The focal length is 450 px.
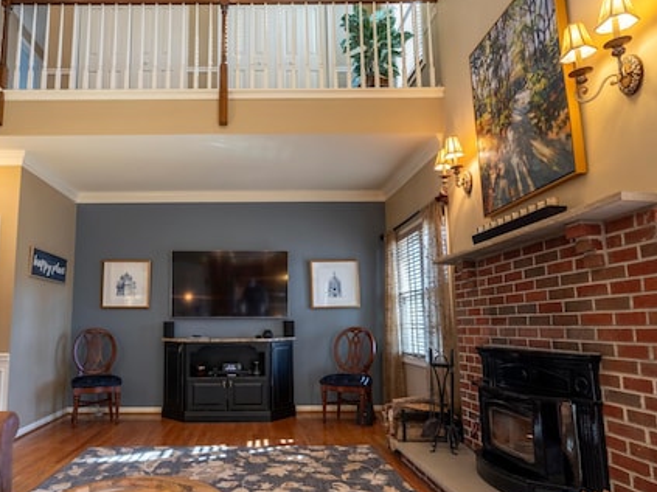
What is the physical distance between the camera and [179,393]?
4.77 m

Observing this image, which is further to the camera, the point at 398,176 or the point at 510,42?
the point at 398,176

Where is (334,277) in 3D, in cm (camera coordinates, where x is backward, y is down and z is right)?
(-567, 40, 5)

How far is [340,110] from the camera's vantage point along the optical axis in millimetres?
4134

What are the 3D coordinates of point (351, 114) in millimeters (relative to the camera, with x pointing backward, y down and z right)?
(-4137, -1166, 181)

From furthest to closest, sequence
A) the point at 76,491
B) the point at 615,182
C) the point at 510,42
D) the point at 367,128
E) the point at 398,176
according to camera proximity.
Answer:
the point at 398,176, the point at 367,128, the point at 510,42, the point at 615,182, the point at 76,491

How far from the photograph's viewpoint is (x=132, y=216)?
5477 mm

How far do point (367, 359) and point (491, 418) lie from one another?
261 cm

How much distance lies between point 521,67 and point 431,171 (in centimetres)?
166

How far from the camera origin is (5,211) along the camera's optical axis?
3.99 metres

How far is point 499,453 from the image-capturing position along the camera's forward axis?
8.92ft

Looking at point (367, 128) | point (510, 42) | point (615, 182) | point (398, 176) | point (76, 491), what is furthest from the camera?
point (398, 176)

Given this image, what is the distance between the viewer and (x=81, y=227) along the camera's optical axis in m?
5.38

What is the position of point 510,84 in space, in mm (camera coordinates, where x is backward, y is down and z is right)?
(-3018, -992, 1101)

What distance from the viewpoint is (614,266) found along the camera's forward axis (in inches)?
84.8

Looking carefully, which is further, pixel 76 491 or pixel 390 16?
pixel 390 16

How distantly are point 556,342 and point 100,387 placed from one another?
13.8 feet

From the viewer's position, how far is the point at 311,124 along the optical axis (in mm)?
4082

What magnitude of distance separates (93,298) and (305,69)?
11.9 ft

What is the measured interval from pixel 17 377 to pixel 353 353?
3.57m

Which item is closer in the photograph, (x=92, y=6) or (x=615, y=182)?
(x=615, y=182)

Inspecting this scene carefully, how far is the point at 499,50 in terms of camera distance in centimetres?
316

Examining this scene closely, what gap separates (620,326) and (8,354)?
180 inches
